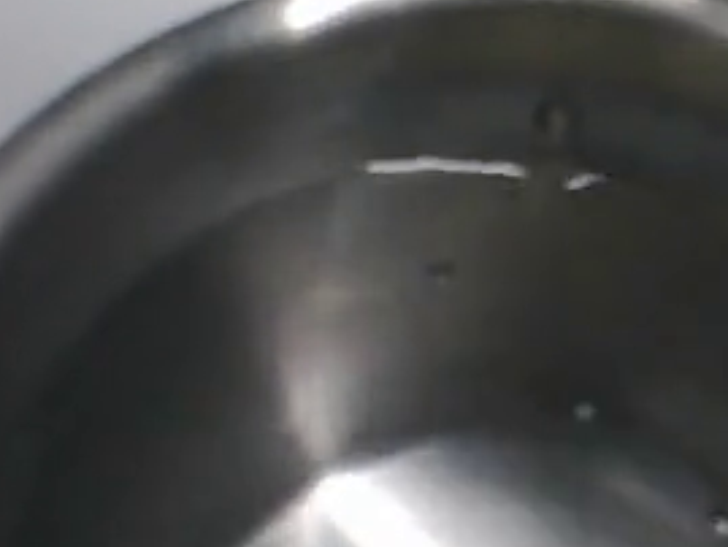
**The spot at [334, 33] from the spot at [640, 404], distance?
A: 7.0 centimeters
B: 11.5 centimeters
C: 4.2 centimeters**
C

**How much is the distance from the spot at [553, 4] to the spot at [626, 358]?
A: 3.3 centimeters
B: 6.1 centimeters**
A

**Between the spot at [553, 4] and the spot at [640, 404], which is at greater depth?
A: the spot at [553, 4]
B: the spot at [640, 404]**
B

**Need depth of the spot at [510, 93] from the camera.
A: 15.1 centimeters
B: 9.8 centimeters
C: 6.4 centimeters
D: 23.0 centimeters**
B

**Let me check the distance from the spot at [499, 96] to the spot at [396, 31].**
1.0 centimeters

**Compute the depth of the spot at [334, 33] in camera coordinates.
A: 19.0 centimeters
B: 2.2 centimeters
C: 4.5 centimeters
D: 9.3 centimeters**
D

